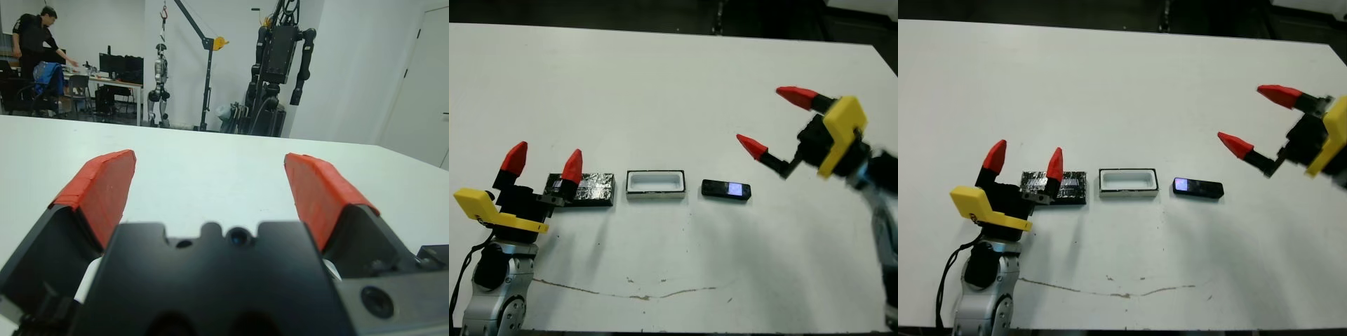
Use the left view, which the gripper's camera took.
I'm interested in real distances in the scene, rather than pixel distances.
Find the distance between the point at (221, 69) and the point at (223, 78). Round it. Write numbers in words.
nine centimetres

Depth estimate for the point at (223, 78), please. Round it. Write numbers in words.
two hundred thirty-six centimetres

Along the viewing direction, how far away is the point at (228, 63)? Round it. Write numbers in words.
two hundred thirty-one centimetres

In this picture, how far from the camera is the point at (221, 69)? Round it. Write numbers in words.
two hundred thirty-three centimetres

